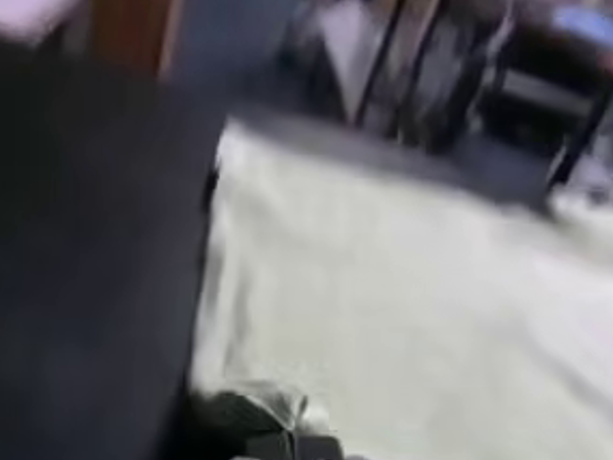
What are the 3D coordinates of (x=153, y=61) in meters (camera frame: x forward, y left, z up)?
(1.130, 0.244, 0.267)

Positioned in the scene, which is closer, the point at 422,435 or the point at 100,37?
the point at 422,435

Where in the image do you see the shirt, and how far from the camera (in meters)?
(540, 364), 0.450 meters

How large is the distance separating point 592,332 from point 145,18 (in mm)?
884

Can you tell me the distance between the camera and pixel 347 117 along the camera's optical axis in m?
3.41

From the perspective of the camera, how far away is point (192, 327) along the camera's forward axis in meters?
0.37

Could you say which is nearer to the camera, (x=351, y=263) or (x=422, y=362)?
(x=422, y=362)

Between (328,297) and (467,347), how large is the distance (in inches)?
3.61

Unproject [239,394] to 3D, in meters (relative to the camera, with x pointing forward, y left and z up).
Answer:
(0.314, 0.030, -0.074)

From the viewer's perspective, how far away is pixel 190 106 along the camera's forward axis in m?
0.64

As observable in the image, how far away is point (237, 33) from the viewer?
167.43 inches

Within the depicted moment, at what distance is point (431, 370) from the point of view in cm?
40.4

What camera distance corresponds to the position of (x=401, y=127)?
2.69 m

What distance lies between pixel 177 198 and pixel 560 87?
397.7 centimetres

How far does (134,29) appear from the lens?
117.0 centimetres

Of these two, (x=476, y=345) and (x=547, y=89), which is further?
(x=547, y=89)

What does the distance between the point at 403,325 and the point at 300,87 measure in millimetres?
3342

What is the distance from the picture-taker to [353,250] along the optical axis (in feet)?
1.64
